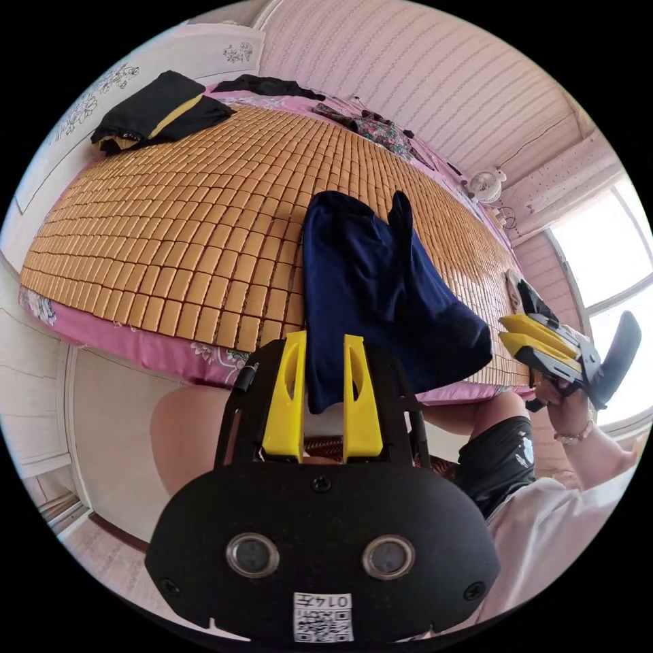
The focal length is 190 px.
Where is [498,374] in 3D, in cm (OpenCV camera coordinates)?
(45.8, 11.2, 39.0)

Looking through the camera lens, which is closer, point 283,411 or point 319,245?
point 283,411

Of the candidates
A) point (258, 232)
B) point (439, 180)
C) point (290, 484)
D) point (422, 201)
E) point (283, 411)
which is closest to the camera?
point (290, 484)

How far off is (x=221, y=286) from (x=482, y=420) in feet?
2.17

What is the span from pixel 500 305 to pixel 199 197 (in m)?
0.86

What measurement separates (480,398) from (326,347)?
1.544 feet

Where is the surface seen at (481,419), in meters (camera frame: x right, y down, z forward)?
(0.434, 0.246, 0.410)

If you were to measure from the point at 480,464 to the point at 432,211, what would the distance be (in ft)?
2.28

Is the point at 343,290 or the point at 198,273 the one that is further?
the point at 343,290

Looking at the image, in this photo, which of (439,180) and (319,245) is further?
(439,180)

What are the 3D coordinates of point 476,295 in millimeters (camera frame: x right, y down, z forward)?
(402, -102, 429)

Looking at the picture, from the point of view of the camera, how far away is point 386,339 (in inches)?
9.93

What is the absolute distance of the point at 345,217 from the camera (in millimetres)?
256

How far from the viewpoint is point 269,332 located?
204mm

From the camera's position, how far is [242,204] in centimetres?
23.0

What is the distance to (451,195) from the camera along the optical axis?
64.5 cm

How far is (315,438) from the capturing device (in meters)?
0.62

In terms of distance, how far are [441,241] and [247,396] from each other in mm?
570

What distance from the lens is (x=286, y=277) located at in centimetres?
22.9

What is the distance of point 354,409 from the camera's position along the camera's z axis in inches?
2.92

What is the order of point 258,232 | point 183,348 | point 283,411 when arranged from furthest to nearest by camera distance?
point 258,232, point 183,348, point 283,411

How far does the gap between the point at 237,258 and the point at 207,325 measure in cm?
9.1

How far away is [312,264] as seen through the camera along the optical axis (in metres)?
0.24
